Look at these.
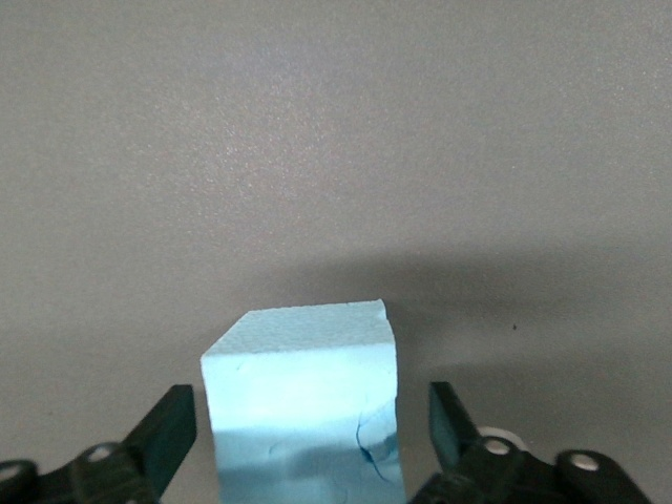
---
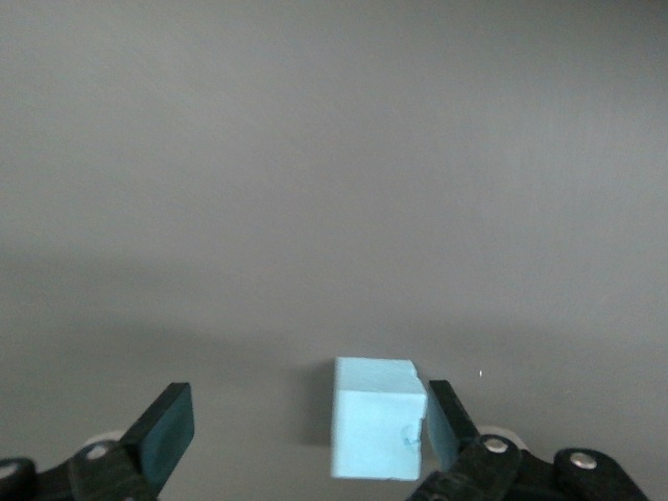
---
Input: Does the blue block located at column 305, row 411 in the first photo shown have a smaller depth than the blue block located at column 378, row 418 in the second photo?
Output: yes
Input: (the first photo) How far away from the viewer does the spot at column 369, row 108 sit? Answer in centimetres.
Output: 16.5 centimetres
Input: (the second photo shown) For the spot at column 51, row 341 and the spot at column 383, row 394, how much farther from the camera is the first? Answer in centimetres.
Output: 6.3 centimetres
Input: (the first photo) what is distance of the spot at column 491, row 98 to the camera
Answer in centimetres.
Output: 16.3 centimetres
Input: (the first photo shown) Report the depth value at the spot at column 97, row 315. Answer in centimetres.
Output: 17.8 centimetres
